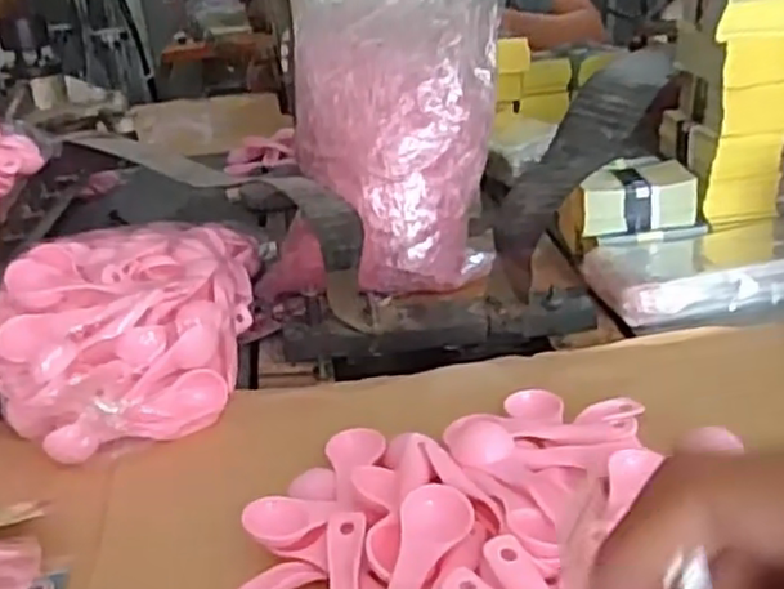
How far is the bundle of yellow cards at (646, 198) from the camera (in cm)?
78.4
